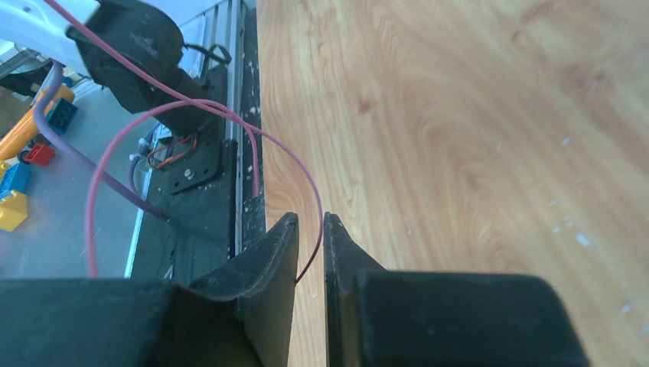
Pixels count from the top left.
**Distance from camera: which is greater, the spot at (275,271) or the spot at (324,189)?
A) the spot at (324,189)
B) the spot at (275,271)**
A

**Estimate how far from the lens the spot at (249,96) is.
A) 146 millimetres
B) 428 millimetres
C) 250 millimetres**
B

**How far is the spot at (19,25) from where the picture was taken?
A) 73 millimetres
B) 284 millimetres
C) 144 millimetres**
B

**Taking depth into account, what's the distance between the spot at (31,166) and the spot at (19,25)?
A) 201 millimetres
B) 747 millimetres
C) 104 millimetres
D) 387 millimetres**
D

